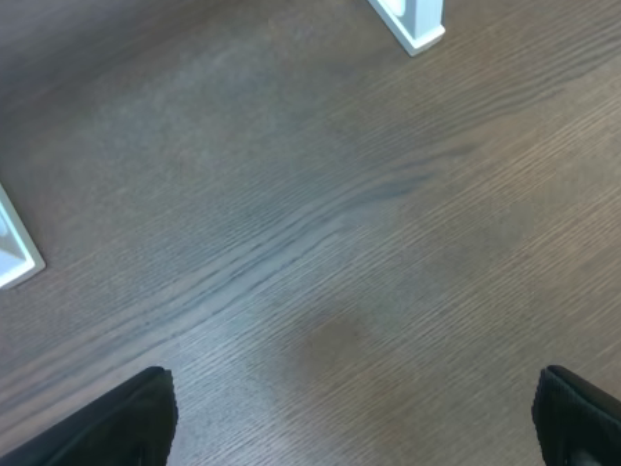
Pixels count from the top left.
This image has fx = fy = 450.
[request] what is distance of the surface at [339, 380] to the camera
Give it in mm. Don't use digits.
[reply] Two hundred fifty-five millimetres.
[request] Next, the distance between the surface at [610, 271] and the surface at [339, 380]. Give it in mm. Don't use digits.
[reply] One hundred seventy-seven millimetres.
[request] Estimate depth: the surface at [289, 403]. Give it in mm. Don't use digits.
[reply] Two hundred fifty-four millimetres.
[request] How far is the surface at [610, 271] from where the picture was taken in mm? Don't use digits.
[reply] Two hundred fifty-nine millimetres.
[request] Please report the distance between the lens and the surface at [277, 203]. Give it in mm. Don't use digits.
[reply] Two hundred seventy-eight millimetres.
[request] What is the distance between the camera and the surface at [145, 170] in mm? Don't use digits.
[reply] Two hundred eighty-six millimetres.
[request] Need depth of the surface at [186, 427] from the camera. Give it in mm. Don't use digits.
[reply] Two hundred fifty-four millimetres.
